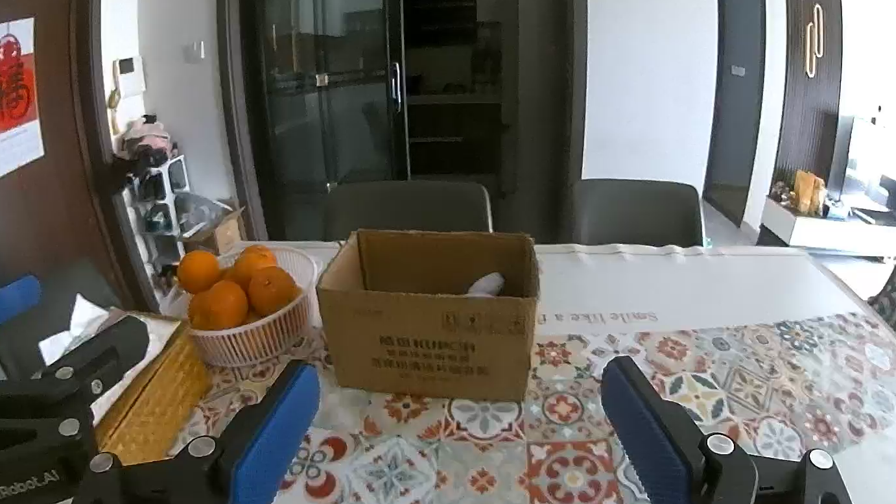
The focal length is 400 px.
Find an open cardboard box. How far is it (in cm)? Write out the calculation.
Pixel: (433, 344)
Opposite edges: (319, 305), (535, 318)
Span in the image = sqrt((535 - 319)**2 + (318 - 305)**2) = 216 px
Actual span ~ 22.4 cm
Distance from the camera = focal length * actual span / span in the image = 400 * 22.4 / 216 = 41.5 cm
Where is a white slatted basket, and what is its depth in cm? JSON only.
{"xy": [257, 337], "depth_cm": 47.7}
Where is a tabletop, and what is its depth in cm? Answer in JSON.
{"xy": [743, 279], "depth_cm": 66.0}
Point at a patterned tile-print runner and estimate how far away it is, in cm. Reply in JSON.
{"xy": [555, 467], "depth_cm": 36.0}
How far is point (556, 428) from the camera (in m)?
0.41
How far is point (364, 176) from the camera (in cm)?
174.3
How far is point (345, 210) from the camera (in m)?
0.85
